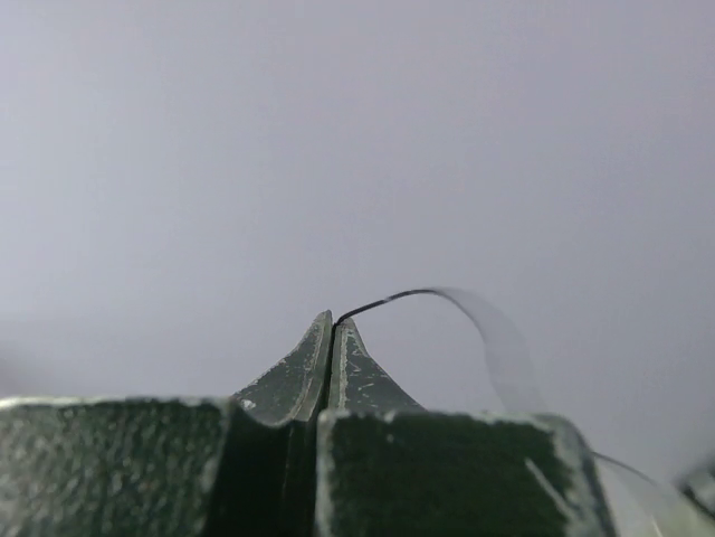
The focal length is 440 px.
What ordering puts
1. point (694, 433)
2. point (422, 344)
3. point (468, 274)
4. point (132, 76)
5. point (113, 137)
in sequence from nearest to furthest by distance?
point (132, 76), point (113, 137), point (468, 274), point (422, 344), point (694, 433)

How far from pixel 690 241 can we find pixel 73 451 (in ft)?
2.302

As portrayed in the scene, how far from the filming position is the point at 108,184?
0.531 m

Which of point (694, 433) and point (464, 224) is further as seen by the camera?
point (694, 433)

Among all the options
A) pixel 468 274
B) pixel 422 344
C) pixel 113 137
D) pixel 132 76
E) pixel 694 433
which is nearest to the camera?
pixel 132 76

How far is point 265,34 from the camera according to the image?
46.2 centimetres

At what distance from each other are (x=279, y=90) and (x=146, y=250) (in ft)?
0.879

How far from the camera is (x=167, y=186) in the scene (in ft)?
1.754

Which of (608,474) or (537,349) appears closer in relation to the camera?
(537,349)

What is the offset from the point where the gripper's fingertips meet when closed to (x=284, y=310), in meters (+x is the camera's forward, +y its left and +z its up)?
(0.457, 0.093, -0.036)

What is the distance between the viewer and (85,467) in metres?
0.031

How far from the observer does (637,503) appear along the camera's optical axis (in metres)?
0.699

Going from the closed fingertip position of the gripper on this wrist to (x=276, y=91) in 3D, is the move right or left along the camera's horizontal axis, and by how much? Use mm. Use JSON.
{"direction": "left", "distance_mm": 83}

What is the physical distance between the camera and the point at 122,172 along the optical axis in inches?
20.68

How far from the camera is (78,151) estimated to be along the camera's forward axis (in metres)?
0.513

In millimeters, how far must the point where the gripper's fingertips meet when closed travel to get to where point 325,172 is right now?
408

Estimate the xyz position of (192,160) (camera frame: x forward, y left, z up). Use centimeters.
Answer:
(52.2, 19.6, 13.3)

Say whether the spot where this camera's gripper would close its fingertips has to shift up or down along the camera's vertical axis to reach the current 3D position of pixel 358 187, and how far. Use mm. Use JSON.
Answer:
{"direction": "up", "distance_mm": 121}

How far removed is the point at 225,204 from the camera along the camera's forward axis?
0.546m

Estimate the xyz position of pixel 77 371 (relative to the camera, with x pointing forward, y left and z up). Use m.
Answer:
(0.637, 0.409, -0.148)

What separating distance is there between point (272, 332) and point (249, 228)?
15.5 centimetres

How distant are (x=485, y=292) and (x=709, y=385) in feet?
1.284

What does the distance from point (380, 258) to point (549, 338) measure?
0.274 meters

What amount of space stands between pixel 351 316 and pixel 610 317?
1.196ft

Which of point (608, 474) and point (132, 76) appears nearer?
point (132, 76)

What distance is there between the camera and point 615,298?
1.960ft

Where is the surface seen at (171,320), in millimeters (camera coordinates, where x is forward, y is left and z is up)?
(613, 259, -69)
